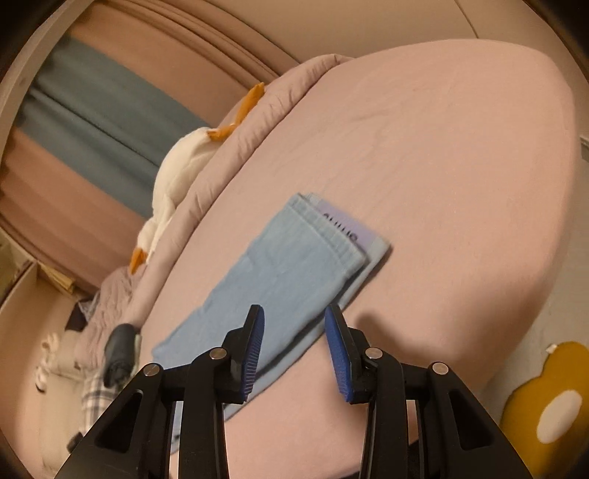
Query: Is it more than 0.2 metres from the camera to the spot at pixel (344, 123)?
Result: Yes
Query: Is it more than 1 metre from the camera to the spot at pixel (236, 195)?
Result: No
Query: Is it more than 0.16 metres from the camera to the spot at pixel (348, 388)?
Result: No
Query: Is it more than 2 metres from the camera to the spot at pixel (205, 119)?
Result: No
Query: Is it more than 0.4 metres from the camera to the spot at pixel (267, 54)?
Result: Yes
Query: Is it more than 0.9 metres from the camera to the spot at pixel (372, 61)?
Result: No
